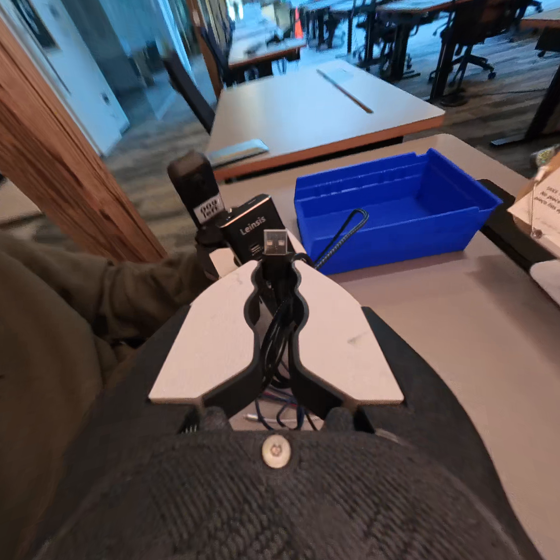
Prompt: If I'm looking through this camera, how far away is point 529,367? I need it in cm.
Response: Approximately 31.2 cm

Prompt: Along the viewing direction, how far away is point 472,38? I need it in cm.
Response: Approximately 250.5 cm

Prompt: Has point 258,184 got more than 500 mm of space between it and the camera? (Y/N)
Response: Y

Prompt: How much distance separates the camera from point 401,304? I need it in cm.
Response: Approximately 40.0 cm

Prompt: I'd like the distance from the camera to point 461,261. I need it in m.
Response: Approximately 0.435 m

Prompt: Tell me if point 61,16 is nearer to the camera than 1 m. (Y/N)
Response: N

